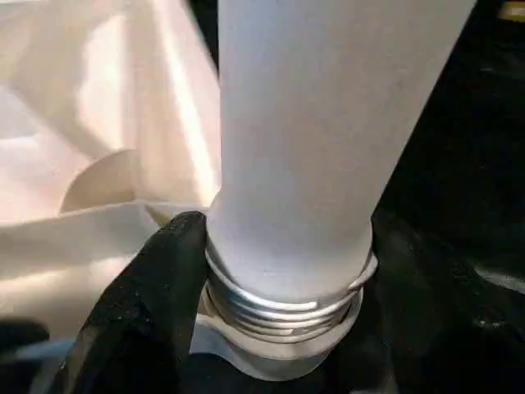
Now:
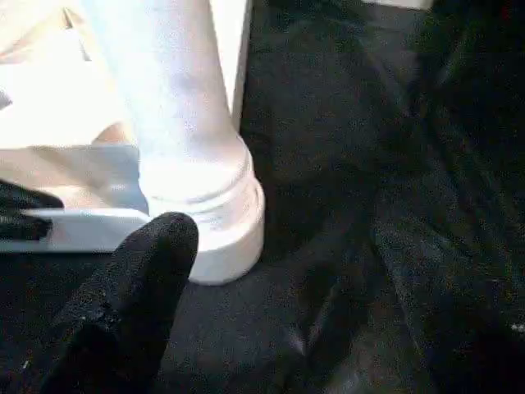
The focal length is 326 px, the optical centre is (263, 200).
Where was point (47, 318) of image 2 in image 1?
out of view
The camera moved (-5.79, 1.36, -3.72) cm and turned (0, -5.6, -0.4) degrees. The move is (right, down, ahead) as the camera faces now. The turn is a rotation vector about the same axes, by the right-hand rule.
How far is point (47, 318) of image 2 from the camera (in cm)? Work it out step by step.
In image 1: out of view, so can't triangulate
Depth ≈ 17.1 cm
